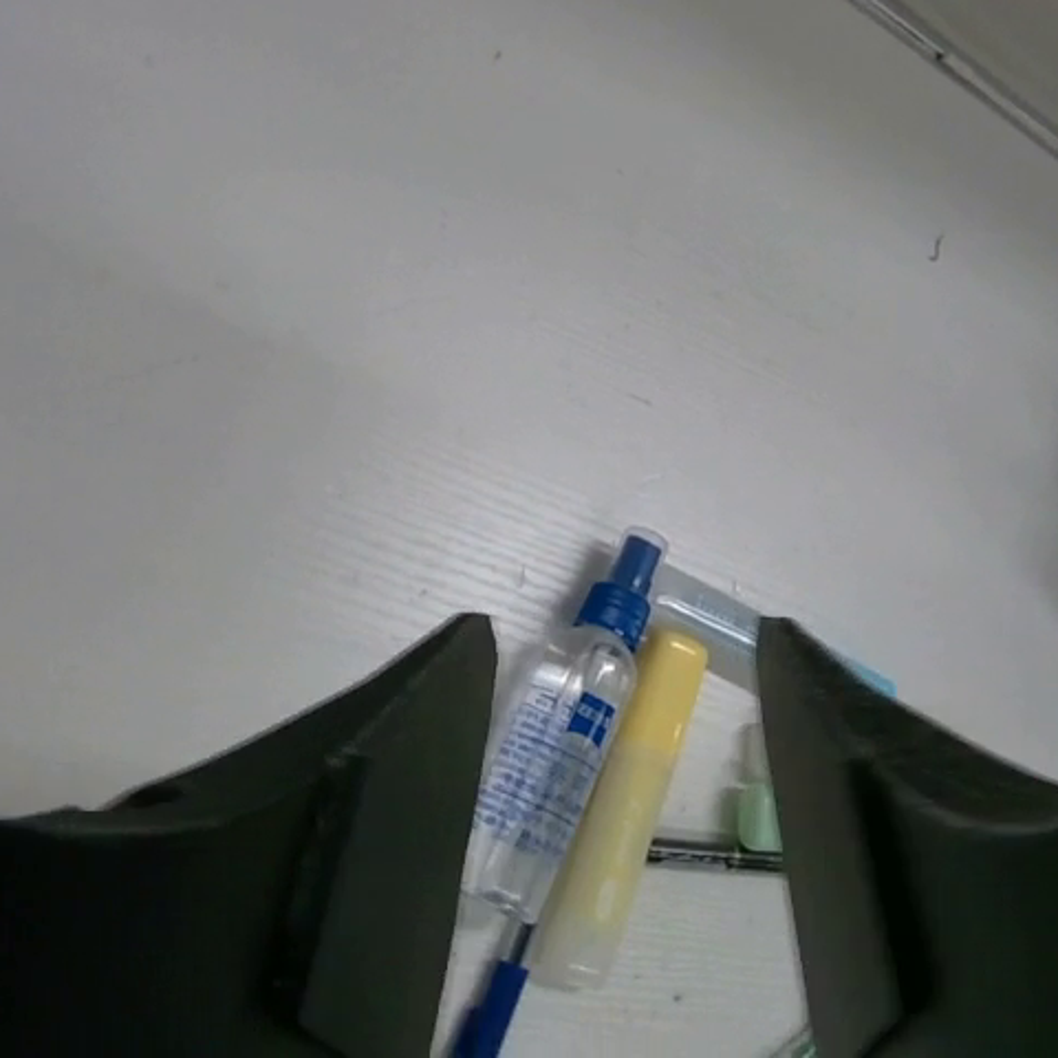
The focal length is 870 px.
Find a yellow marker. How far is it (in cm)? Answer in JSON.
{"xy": [594, 893], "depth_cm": 27.9}
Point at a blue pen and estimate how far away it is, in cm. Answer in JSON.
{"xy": [490, 1015], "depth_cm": 25.9}
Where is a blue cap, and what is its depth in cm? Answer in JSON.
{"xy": [618, 600], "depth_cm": 28.7}
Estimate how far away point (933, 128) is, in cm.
46.2
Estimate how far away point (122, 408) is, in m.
0.247
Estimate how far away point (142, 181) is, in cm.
26.3
